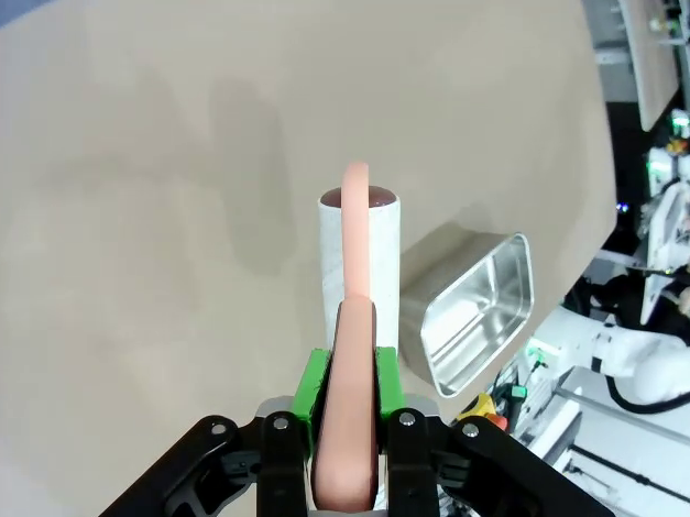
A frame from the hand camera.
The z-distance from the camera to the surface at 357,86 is 13.3 in.
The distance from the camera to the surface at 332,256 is 7.8 in.
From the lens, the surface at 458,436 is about 3.8 in away.
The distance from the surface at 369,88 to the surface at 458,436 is 12.7 in.
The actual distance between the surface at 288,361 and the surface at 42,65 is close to 12.4 in.
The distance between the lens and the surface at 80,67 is 8.3 in.
